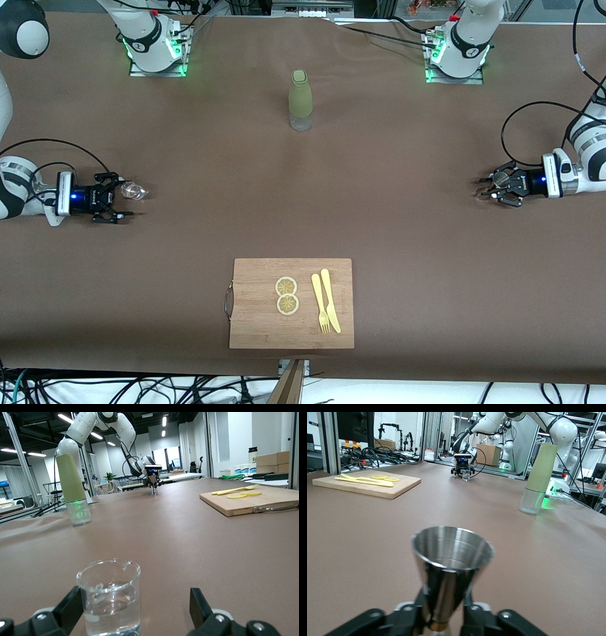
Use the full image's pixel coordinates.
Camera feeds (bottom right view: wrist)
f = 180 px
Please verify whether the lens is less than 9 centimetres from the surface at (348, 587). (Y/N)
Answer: N
